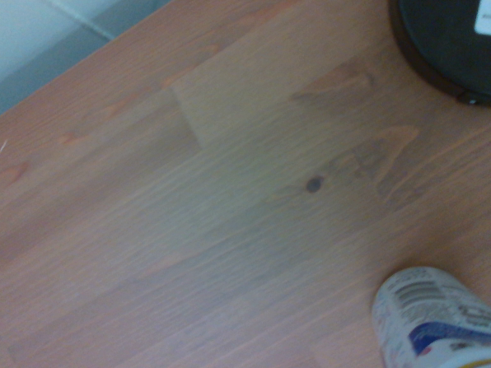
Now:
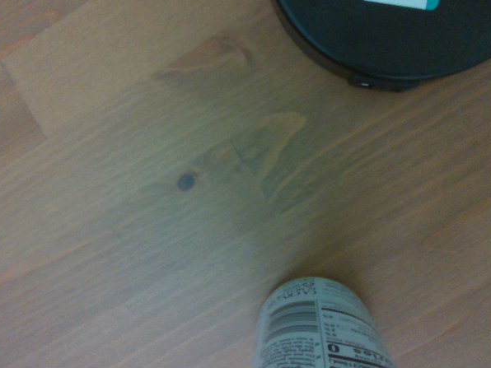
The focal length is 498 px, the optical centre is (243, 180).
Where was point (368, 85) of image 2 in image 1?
[475, 102]
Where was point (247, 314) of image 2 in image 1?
[364, 298]
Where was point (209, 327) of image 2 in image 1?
[331, 309]
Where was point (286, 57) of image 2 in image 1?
[402, 81]
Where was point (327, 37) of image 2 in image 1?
[446, 65]
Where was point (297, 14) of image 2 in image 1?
[421, 46]
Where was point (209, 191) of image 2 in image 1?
[333, 192]
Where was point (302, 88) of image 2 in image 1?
[416, 107]
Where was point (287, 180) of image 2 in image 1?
[401, 184]
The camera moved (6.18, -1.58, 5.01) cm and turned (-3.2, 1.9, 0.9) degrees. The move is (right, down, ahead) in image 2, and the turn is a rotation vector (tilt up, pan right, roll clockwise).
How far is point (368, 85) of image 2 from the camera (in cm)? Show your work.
Match in image 1: (475, 102)
Lens distortion: small
Corrected for the turn = (475, 102) rotated by (3.2, -1.9, -0.9) degrees = (456, 71)
Disparity in x = 456 - 368 = 88 px
Pixels from centre = 456 - 243 = 213 px
Depth = (focal length * move right - pixels from centre * move ahead) / disparity = (498 * 6.18 - 213 * 5.01) / 88 = (3077.64 - 1067.13) / 88 = 2010.51 / 88 = 22.8 cm
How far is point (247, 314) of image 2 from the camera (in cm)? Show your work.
Match in image 1: (364, 298)
Lens distortion: small
Corrected for the turn = (364, 298) rotated by (3.2, -1.9, -0.9) degrees = (347, 266)
Disparity in x = 347 - 247 = 100 px
Pixels from centre = 347 - 243 = 104 px
Depth = (focal length * move right - pixels from centre * move ahead) / disparity = (498 * 6.18 - 104 * 5.01) / 100 = (3077.64 - 521.04) / 100 = 2556.6 / 100 = 25.6 cm
